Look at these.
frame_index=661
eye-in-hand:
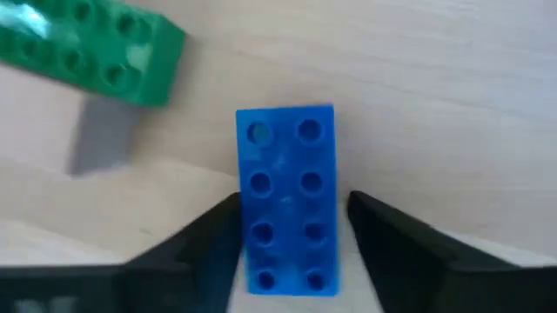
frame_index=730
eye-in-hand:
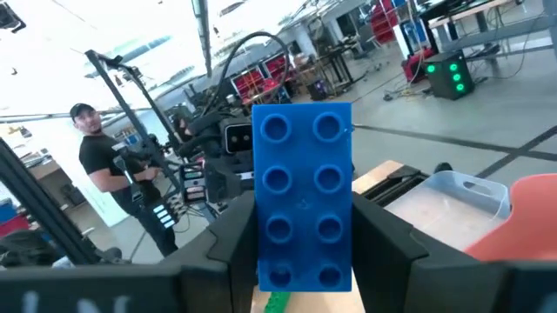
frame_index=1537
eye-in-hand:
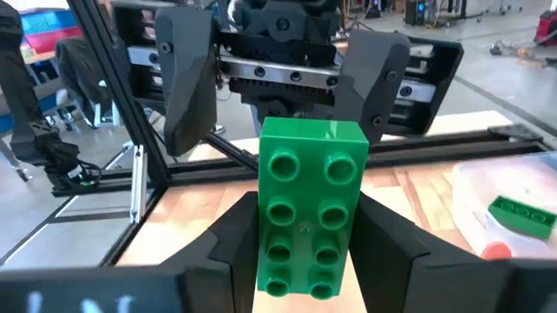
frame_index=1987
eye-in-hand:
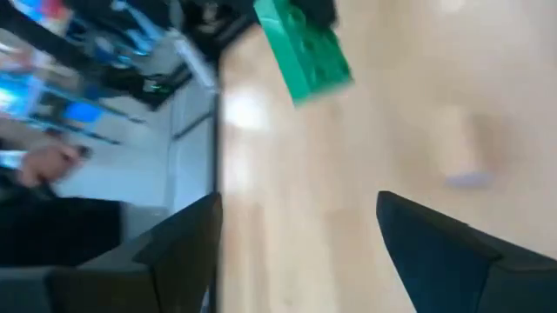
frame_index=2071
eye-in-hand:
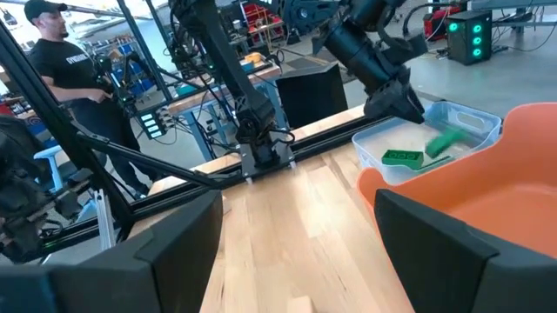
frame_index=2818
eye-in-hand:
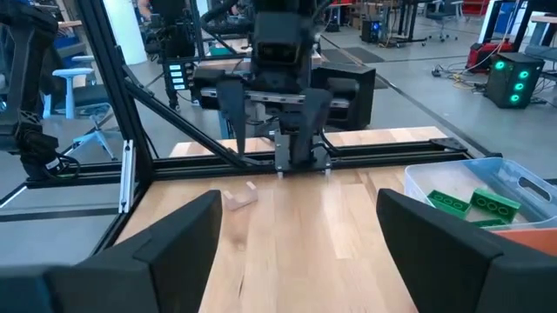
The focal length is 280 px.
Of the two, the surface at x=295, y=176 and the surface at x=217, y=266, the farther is the surface at x=295, y=176.
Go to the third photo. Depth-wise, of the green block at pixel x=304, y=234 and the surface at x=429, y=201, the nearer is the green block at pixel x=304, y=234.
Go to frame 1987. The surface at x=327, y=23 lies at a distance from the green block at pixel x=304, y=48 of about three centimetres.
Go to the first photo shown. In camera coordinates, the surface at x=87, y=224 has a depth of thirteen centimetres.
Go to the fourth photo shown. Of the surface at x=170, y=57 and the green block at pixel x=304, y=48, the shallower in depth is the green block at pixel x=304, y=48.
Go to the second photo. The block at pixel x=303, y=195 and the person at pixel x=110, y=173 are two hundred three centimetres apart.
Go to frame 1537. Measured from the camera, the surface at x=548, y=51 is three hundred twenty-four centimetres away.
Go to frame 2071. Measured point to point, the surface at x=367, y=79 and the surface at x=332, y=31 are nine centimetres apart.
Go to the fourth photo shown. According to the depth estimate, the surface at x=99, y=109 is two hundred ninety-four centimetres from the camera.
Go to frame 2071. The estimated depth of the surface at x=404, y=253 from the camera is nine centimetres.
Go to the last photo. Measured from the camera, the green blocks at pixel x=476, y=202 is forty-eight centimetres away.
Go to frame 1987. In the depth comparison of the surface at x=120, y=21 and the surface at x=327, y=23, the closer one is the surface at x=327, y=23.
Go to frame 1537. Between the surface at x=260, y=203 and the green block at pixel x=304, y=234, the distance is two centimetres.
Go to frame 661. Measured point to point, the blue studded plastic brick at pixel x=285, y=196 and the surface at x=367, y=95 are five centimetres apart.
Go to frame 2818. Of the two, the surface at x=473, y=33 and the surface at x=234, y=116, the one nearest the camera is the surface at x=234, y=116.
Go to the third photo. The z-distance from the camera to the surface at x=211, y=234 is seven centimetres.
